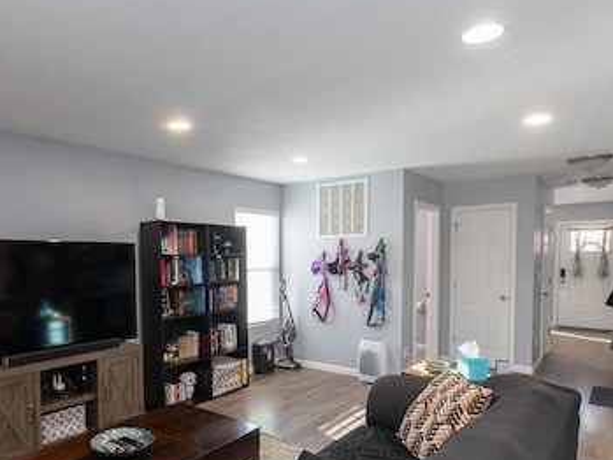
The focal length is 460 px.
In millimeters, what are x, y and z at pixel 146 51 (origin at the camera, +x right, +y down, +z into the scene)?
(-750, -813, 2102)

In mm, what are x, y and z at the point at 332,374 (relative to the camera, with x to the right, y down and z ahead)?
(272, 1733, 5428)

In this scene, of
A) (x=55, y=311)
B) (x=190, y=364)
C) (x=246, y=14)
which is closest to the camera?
(x=246, y=14)

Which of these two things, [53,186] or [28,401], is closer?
[28,401]

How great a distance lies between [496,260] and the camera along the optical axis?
604 centimetres

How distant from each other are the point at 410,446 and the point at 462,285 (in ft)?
14.1

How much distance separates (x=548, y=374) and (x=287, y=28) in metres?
5.48

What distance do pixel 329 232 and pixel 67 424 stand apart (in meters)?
3.58

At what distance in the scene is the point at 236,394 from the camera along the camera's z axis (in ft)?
15.1

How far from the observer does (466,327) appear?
20.3 feet

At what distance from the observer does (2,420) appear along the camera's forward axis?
8.52 ft

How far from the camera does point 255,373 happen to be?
535 cm

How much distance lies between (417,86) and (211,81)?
114cm

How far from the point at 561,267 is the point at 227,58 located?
29.2 feet

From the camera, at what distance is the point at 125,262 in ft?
12.1

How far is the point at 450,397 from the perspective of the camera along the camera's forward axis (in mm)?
2191

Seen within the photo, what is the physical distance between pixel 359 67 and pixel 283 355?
425cm

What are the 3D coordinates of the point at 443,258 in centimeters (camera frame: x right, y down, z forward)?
(171, 41, 633)

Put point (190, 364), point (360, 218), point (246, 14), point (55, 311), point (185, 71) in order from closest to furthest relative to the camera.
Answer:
point (246, 14), point (185, 71), point (55, 311), point (190, 364), point (360, 218)

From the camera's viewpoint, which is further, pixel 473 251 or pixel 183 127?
pixel 473 251

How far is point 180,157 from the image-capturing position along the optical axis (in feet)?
14.0

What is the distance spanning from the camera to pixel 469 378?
2941 millimetres

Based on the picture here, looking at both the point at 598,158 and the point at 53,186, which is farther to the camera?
the point at 598,158
